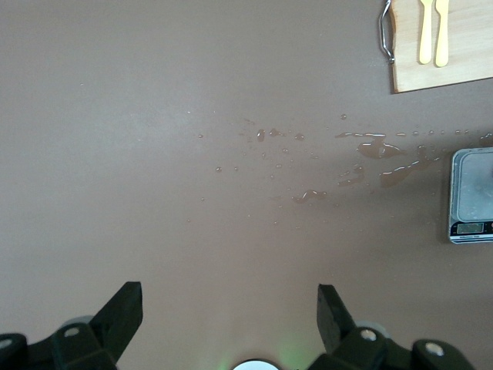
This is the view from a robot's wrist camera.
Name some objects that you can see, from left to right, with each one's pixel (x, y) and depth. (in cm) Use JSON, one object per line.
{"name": "yellow utensil", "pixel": [425, 49], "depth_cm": 57.3}
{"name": "yellow utensil", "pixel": [444, 24], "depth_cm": 56.3}
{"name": "wooden cutting board", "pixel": [471, 21], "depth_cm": 56.3}
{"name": "digital kitchen scale", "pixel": [471, 216], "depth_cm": 61.0}

